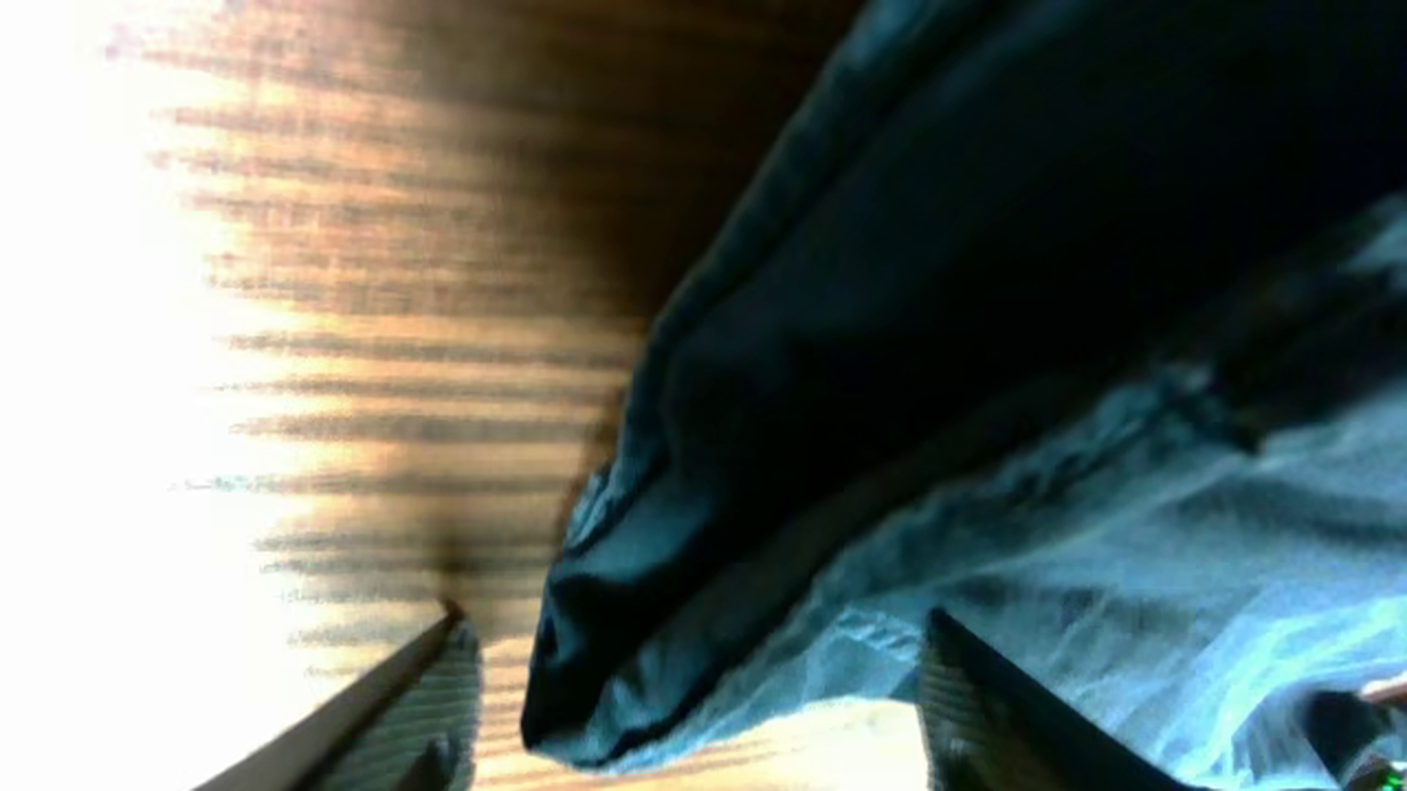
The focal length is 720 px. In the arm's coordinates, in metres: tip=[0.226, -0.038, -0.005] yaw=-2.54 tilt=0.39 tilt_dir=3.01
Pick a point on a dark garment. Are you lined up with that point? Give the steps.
Dark garment: pixel (1018, 405)
Where the gripper would land: (697, 649)
Offset right in the picture ≈ 0.040 m
Offset up in the picture ≈ 0.032 m
Picture right, in the arm's axes = (cos(yaw), sin(yaw)) = (cos(-2.54), sin(-2.54)) = (-0.824, -0.566)
Picture up, in the arm's axes = (-sin(yaw), cos(yaw)) = (0.566, -0.824)
Move = offset right · picture right + offset up · picture up = 0.040 · (-0.824, -0.566) + 0.032 · (0.566, -0.824) = (-0.015, -0.049) m
New position = tip + move = (0.226, -0.038) + (-0.015, -0.049) = (0.211, -0.087) m
Distance to move = √((-0.015)² + (-0.049)²) = 0.051 m
Lined up (within 0.02 m)? 0.051 ≥ 0.02, so no
